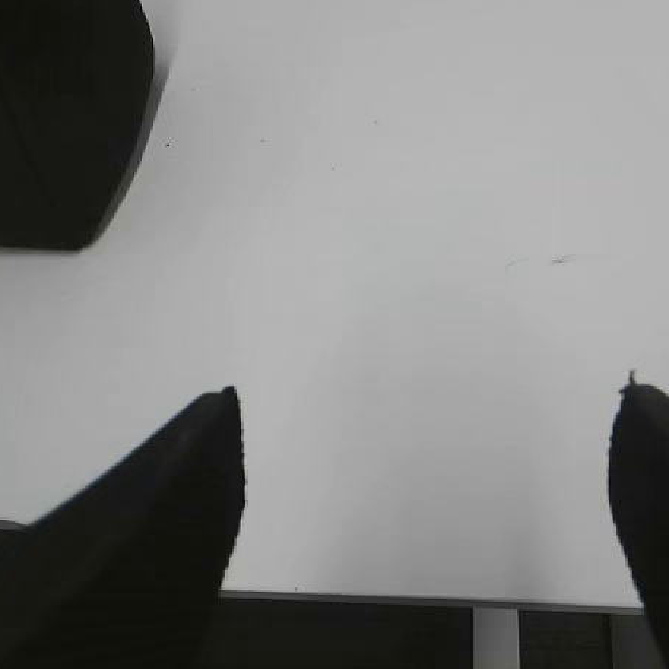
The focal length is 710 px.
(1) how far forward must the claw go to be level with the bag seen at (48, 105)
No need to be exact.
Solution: 23 centimeters
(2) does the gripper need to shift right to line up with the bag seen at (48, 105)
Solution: no
